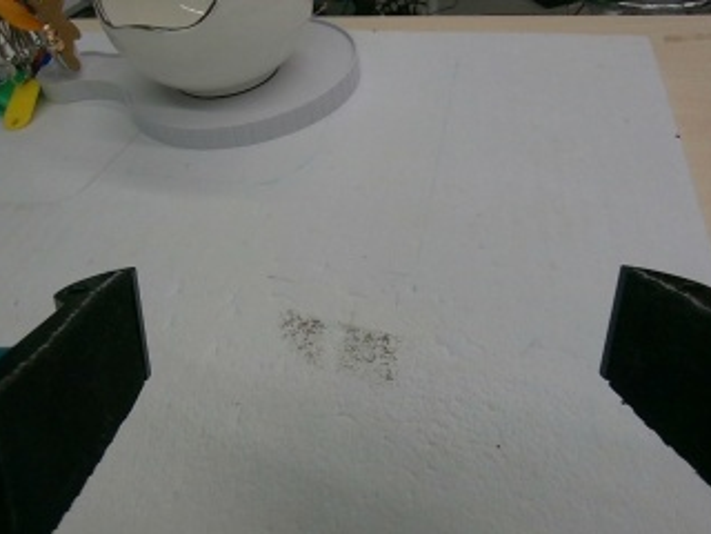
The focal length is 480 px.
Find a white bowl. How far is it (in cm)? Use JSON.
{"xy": [209, 47], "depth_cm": 26.9}
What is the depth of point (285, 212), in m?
0.253
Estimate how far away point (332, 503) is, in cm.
15.5
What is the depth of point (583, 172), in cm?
24.5
